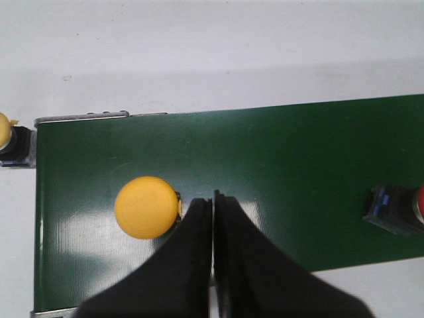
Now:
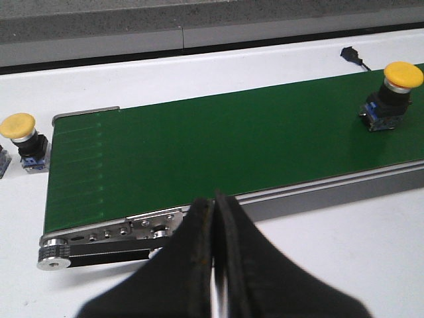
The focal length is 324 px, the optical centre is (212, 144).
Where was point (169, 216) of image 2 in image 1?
hidden
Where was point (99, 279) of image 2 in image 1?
out of view
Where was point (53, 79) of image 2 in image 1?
[32, 10]
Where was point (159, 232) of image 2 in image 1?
hidden
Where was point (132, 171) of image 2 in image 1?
hidden
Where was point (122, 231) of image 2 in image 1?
hidden
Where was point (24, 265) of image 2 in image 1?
[16, 296]
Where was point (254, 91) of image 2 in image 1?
[318, 106]
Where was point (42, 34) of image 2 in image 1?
out of view
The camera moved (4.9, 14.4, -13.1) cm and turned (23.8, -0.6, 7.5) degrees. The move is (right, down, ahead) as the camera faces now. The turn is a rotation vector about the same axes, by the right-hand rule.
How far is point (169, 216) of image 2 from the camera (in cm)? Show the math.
In image 1: hidden, so can't triangulate
Depth: about 31.8 cm
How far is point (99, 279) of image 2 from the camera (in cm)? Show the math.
In image 1: out of view, so can't triangulate
Depth: about 34.0 cm
